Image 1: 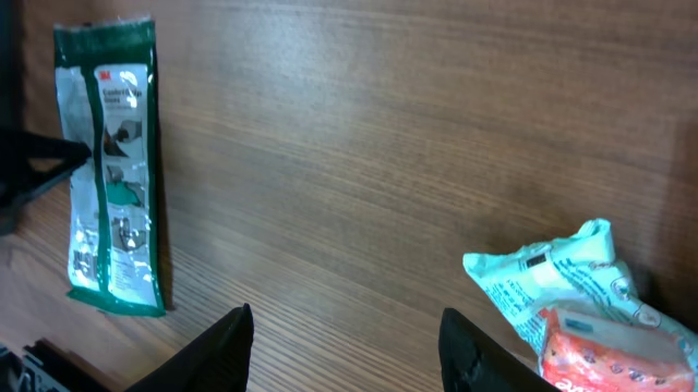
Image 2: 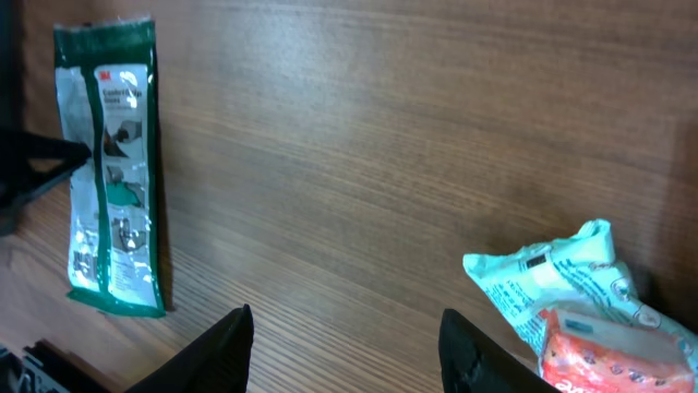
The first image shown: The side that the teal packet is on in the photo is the left.
